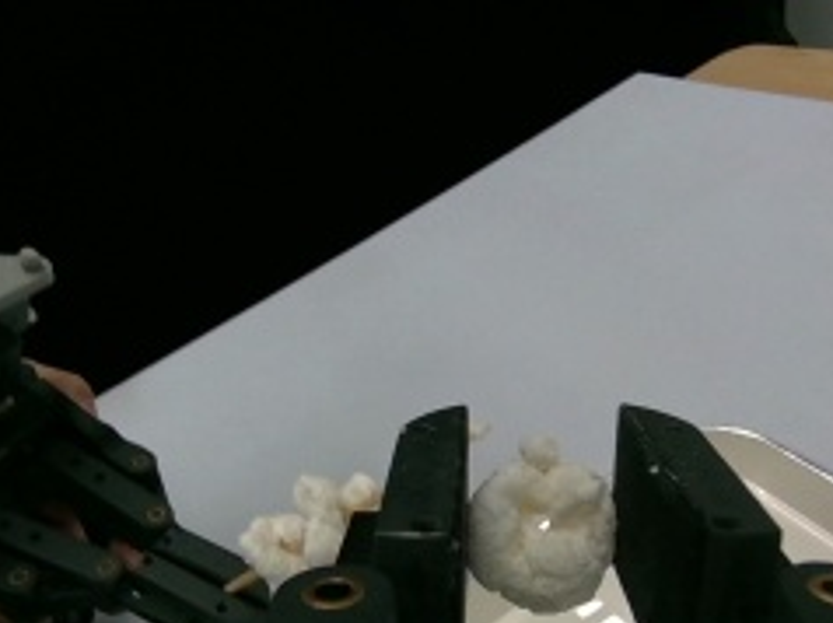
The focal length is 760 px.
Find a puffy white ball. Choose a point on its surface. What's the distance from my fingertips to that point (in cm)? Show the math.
Where the fingertips would meet: at (538, 463), depth: about 11.2 cm
Puffy white ball: at (540, 533), depth: about 8.4 cm
Ahead = object depth - fingertip depth = 8.4 - 11.2 = -2.8 cm
Right of the fingertips: about -0.2 cm
Down from the fingertips: about 0.6 cm
Straight-line distance = sqrt(ahead^2 + right^2 + down^2) = sqrt((-2.8)^2 + (-0.2)^2 + 0.6^2) = 2.9 cm
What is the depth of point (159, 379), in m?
0.498
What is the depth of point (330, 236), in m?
1.174
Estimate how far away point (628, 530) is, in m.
0.092
